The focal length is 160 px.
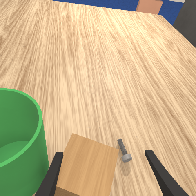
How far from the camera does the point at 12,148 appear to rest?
0.228m

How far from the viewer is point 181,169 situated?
257 mm

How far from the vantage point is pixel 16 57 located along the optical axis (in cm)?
37.7

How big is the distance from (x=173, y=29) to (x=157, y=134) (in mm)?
582

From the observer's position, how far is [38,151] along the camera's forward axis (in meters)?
0.148

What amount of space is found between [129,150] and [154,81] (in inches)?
8.39

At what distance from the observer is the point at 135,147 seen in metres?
0.270

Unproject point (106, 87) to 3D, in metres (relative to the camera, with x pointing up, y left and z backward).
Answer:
(0.024, -0.020, -0.360)

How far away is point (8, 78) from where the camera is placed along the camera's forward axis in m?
0.326

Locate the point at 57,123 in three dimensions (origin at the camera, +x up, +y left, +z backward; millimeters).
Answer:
(-44, 71, -275)

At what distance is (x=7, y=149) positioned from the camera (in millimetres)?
226

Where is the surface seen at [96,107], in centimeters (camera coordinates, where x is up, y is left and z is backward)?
(-1.8, 0.3, -31.5)

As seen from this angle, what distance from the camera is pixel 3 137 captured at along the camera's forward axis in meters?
0.216

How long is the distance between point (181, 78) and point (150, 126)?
8.40 inches

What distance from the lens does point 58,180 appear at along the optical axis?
159 millimetres

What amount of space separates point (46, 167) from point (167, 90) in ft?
1.056
